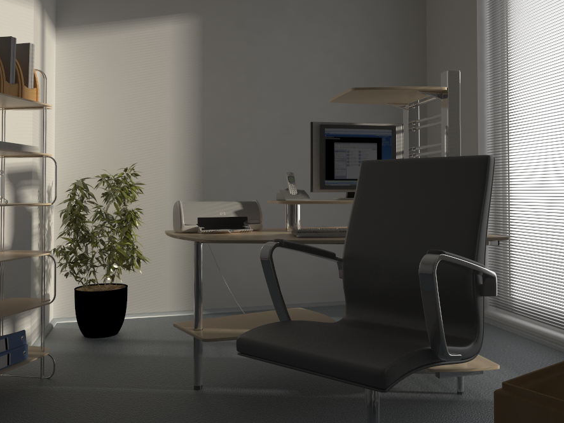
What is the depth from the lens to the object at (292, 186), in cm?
298.9
